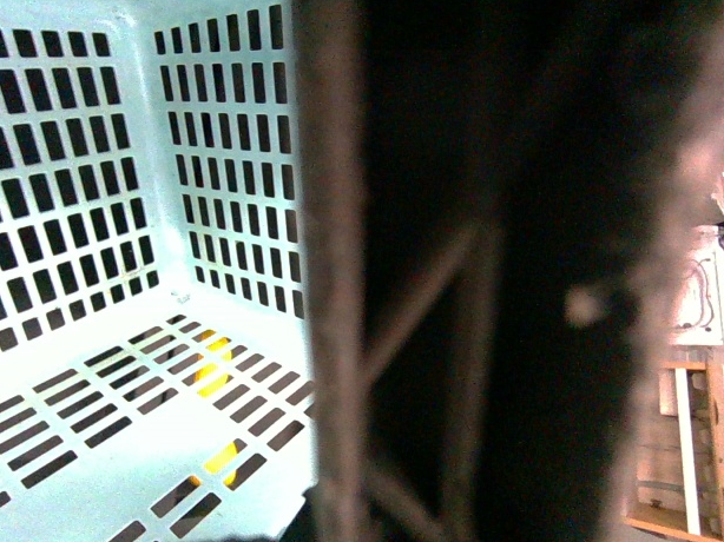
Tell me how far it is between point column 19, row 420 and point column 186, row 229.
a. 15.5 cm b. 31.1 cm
a

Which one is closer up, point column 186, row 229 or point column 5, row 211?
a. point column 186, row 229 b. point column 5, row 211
b

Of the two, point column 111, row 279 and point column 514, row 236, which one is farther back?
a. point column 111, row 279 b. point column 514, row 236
a

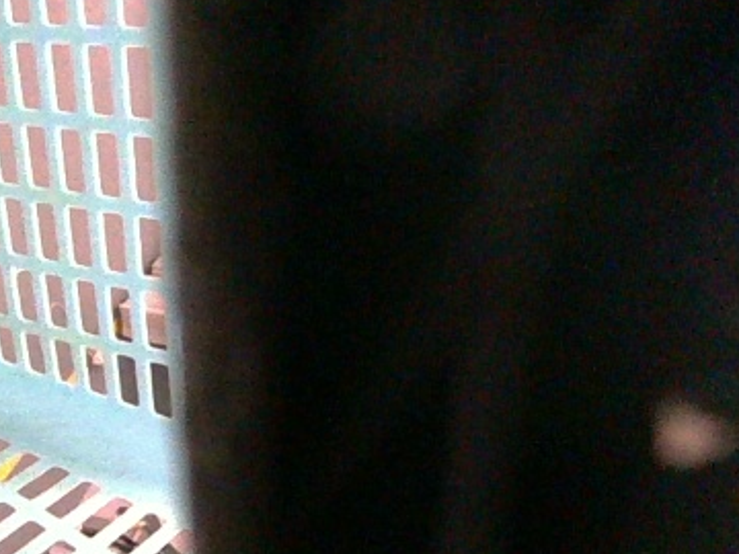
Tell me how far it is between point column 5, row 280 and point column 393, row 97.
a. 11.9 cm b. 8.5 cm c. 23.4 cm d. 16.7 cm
c

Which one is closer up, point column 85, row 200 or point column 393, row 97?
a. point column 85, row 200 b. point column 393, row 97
b

